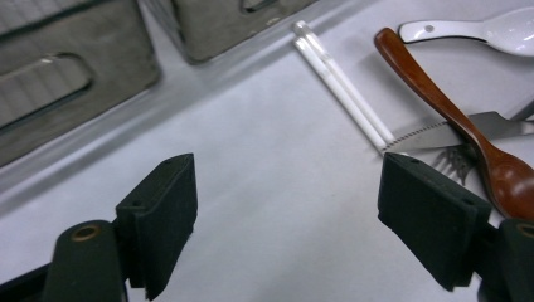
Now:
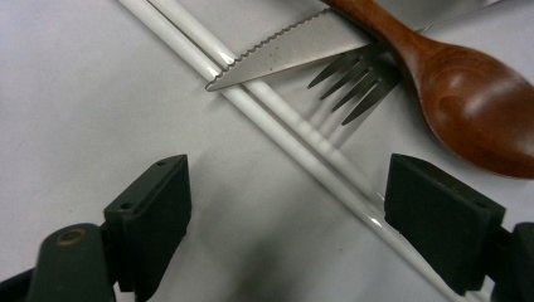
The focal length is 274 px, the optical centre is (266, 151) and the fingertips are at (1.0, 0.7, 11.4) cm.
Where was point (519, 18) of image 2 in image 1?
out of view
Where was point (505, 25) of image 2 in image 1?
[528, 147]
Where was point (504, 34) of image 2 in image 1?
[527, 151]
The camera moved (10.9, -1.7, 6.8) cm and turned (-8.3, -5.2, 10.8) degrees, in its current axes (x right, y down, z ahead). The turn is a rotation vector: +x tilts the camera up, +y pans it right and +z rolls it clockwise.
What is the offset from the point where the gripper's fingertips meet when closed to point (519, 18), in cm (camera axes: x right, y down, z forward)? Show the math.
In image 1: out of view, so can't triangulate
Depth ≈ 12.0 cm
Right of the camera = (x - centre x) · depth / focal length = (519 - 266) · 12.0 / 274 = 11.1 cm
Down from the camera = (y - centre y) · depth / focal length = (18 - 151) · 12.0 / 274 = -5.8 cm
Offset = (right, down, depth) - fingertips = (11.1, -5.8, 12.0) - (1.0, 0.7, 11.4) = (10.1, -6.5, 0.6) cm
Is that point where the fingertips would close? no
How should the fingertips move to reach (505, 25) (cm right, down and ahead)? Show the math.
In image 1: (528, 147)
Lens distortion: small
With the camera's turn undone = (528, 147) rotated by (8.3, 5.2, -10.8) degrees = (578, 46)
Disparity in x = 578 - 505 = 73 px
Pixels from centre = 578 - 266 = 312 px
Depth = (focal length · move right - pixels from centre · move ahead) / disparity = (274 · 10.9 - 312 · 6.8) / 73 = (2986.6 - 2121.6) / 73 = 865 / 73 = 11.8 cm
Right of the camera = (x - centre x) · depth / focal length = (505 - 266) · 11.8 / 274 = 10.3 cm
Down from the camera = (y - centre y) · depth / focal length = (25 - 151) · 11.8 / 274 = -5.4 cm
Offset = (right, down, depth) - fingertips = (10.3, -5.4, 11.8) - (1.0, 0.7, 11.4) = (9.3, -6.1, 0.4) cm
Is that point where the fingertips would close? no
